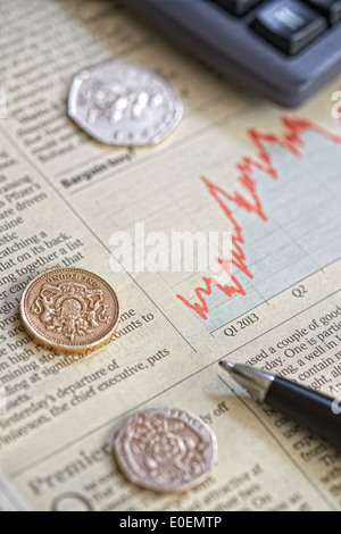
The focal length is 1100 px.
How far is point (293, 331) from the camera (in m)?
0.22
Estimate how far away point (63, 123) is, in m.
0.26
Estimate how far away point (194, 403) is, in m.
0.21
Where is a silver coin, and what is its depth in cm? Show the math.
Pixel: (124, 103)
Edges: (69, 93), (182, 116)
Size in pixels = sqrt((182 - 69)^2 + (116 - 93)^2) = 115 px
Actual size: about 2.7 cm
Distance from the camera = focal length * actual size / size in pixels = 1100 * 2.7 / 115 = 25.8 cm
